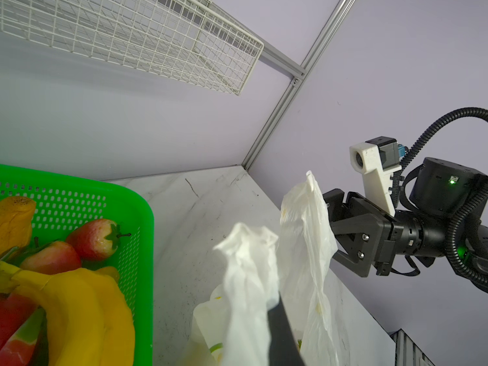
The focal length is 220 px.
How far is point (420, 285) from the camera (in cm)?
63.1
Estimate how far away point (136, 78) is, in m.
0.41
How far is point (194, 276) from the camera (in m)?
0.44
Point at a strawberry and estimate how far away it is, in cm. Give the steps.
Pixel: (95, 240)
Opposite edges: (84, 224), (113, 253)
Size in pixels = √((113 - 84)² + (253 - 224)²) = 41 px
Actual size ≈ 6.0 cm
Depth = focal length × actual size / size in pixels = 220 × 6.0 / 41 = 32.2 cm
